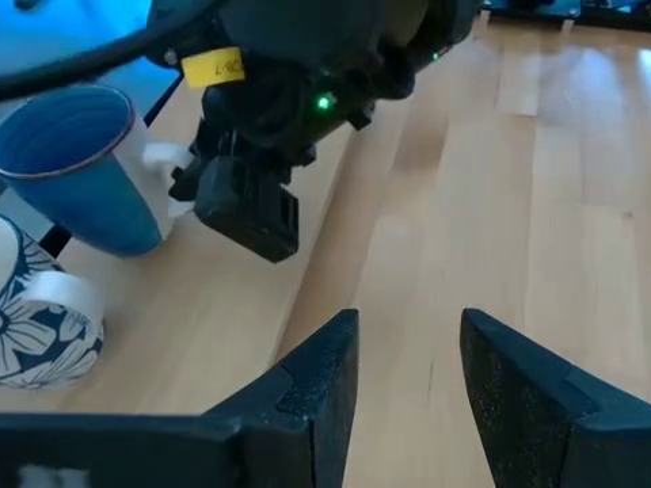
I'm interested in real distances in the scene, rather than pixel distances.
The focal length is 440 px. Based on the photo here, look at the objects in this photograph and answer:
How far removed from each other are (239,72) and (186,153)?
3.89 inches

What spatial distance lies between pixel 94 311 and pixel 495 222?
328mm

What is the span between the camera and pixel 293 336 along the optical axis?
361 mm

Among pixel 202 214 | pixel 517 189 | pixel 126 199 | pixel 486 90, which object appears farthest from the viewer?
pixel 486 90

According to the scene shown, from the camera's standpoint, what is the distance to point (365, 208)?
0.426 m

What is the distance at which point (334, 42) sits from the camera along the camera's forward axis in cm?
16.5

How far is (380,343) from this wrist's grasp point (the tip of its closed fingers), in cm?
25.1

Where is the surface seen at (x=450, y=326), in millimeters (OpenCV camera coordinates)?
(103, 67, 351)

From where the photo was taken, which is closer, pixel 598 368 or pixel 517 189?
pixel 598 368

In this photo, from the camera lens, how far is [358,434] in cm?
31.5

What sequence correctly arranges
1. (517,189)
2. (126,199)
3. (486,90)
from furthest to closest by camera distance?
(486,90) → (517,189) → (126,199)

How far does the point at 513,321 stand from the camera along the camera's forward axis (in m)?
0.347

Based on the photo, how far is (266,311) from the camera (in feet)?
1.079

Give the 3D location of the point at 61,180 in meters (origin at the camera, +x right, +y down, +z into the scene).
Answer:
(-0.149, -0.036, 0.264)

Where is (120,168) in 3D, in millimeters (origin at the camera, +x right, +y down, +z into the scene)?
(-122, -45, 275)

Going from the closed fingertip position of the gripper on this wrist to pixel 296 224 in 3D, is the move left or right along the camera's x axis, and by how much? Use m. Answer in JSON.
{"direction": "left", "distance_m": 0.035}

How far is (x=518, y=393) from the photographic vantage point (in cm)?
7.0

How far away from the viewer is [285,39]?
0.568ft

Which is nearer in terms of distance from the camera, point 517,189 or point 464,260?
point 464,260

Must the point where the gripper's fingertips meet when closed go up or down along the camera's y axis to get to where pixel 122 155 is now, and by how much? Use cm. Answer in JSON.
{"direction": "up", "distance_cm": 7.3}

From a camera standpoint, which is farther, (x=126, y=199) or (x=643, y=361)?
(x=643, y=361)

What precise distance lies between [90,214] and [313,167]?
186mm

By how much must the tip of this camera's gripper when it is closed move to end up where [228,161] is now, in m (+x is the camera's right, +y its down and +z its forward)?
(-0.067, -0.060, 0.113)

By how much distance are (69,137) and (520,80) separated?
0.466 m

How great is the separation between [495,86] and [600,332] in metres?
0.312

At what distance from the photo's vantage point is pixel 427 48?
0.703 ft

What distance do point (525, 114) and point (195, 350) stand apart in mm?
416
